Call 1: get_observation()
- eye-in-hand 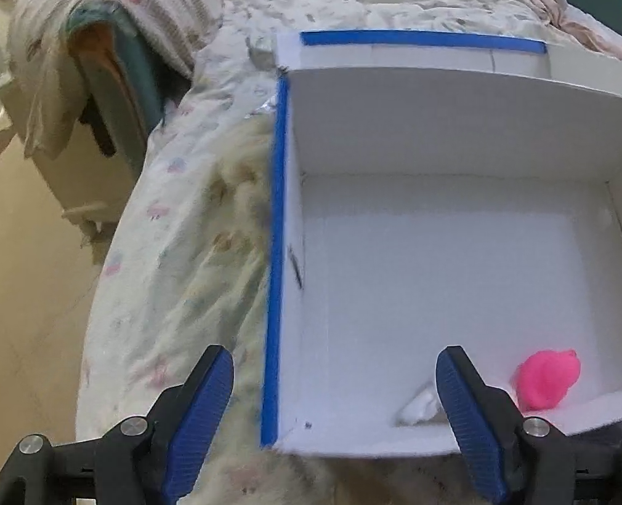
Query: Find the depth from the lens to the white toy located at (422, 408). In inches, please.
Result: Its depth is about 9.4 inches.
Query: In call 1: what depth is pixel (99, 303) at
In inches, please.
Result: 12.7 inches or so.
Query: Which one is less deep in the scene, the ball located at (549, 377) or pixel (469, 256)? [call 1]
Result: The closer one is the ball located at (549, 377).
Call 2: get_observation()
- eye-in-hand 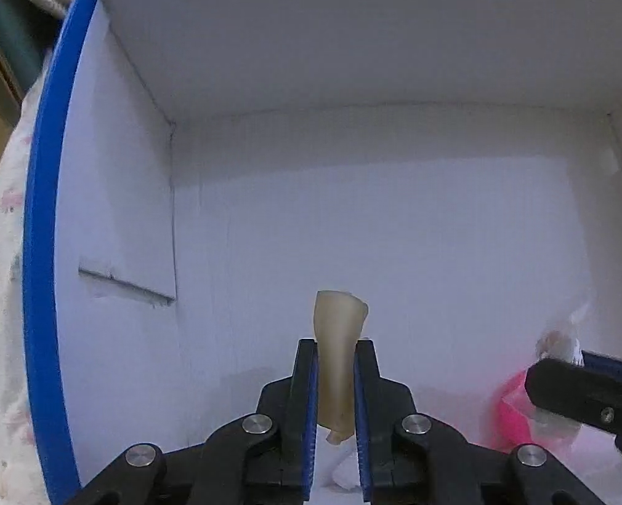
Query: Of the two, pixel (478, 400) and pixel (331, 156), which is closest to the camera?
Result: pixel (478, 400)
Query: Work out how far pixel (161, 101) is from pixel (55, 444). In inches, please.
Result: Straight line: 7.0 inches.
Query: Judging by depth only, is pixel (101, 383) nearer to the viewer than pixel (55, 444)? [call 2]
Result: no
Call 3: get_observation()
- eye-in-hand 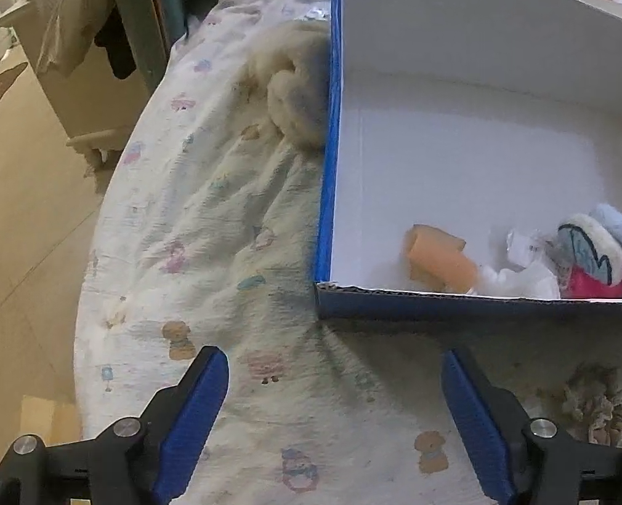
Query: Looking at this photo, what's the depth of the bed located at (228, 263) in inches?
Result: About 10.6 inches from the camera.
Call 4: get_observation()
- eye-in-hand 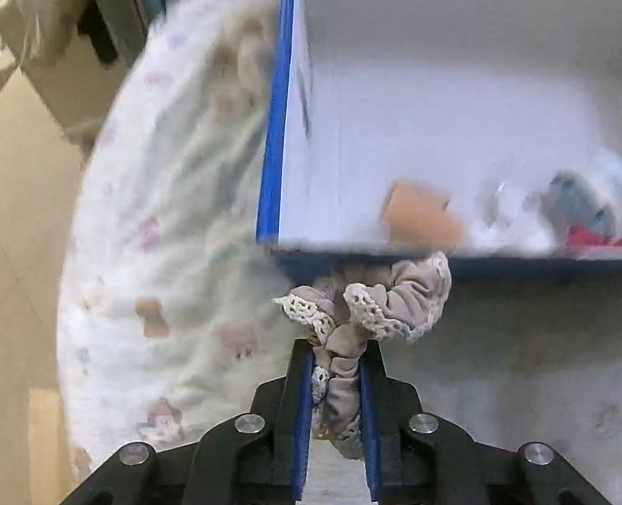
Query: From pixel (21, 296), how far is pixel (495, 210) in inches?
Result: Around 44.2 inches.
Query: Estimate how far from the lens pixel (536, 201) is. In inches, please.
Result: About 9.7 inches from the camera.
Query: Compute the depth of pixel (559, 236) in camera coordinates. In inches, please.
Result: Maybe 8.9 inches.
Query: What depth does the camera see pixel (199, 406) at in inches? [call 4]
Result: Approximately 8.1 inches.
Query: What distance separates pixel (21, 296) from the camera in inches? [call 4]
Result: About 32.8 inches from the camera.
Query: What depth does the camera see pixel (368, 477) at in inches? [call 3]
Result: About 7.5 inches.
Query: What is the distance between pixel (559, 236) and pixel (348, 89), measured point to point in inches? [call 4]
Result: Around 7.8 inches, point to point.
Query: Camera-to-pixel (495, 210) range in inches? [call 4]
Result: That's 9.7 inches.
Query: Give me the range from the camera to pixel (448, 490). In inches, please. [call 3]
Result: It's roughly 7.1 inches from the lens.
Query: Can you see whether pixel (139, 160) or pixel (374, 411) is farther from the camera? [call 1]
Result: Pixel (139, 160) is more distant.
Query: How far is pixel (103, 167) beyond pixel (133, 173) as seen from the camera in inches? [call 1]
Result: By about 8.6 inches.
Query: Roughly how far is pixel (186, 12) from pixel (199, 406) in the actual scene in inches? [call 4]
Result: Best guess: 17.5 inches.
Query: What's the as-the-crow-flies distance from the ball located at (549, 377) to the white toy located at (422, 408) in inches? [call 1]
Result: roughly 3.8 inches
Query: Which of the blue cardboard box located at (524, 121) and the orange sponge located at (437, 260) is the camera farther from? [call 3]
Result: The blue cardboard box, it's more distant.
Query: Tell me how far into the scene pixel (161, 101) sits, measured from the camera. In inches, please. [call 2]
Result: Approximately 7.4 inches.
